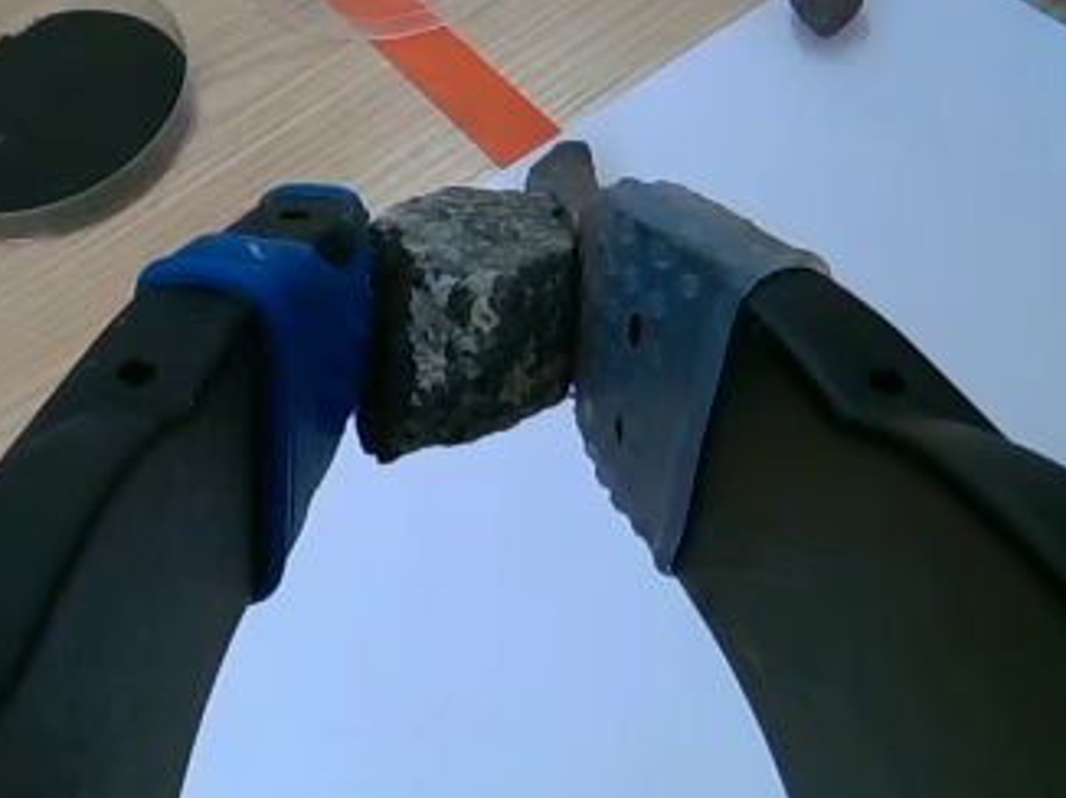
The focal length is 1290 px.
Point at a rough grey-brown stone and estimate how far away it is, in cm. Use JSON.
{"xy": [452, 351], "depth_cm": 13.8}
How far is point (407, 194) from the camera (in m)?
0.340
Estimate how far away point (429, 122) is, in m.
0.353
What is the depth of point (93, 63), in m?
0.381
